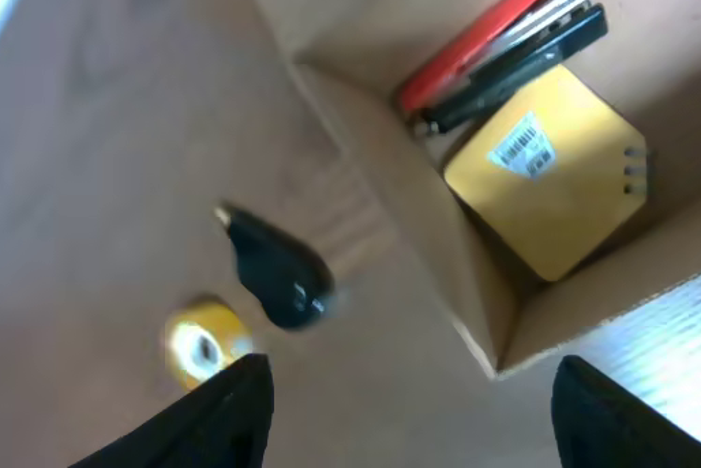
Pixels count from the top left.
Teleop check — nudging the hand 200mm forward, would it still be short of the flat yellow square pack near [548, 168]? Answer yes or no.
No.

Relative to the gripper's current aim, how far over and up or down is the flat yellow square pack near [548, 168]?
Right: 68mm, then up: 2mm.

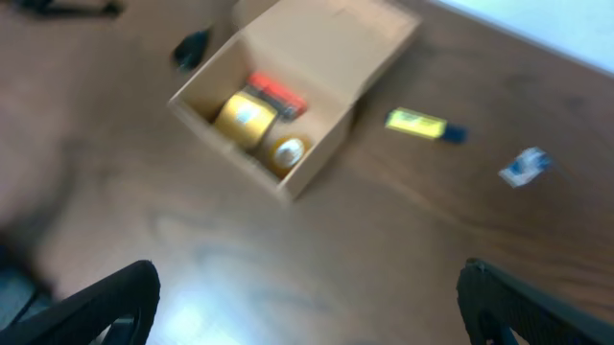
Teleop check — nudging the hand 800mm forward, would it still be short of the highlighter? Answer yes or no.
No.

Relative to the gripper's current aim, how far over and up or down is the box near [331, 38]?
Right: 35mm, then up: 60mm.

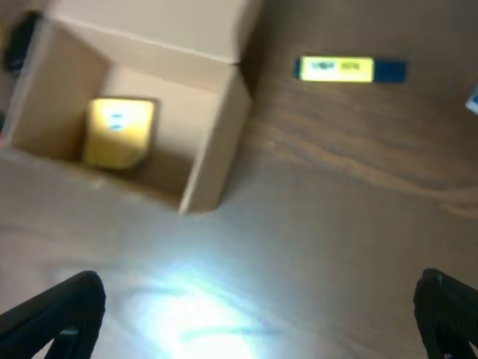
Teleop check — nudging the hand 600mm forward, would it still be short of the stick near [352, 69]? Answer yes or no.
No.

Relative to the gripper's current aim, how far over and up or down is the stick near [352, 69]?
Right: 102mm, then up: 34mm.

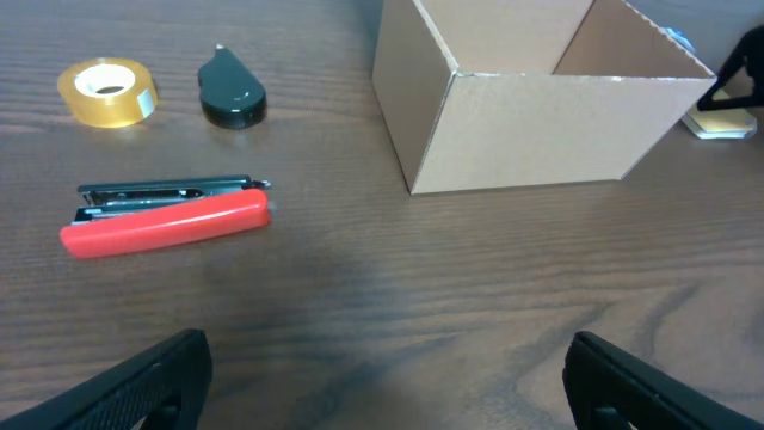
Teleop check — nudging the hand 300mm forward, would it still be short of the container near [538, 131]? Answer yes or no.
No.

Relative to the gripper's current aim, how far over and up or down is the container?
Right: 98mm, then up: 12mm.

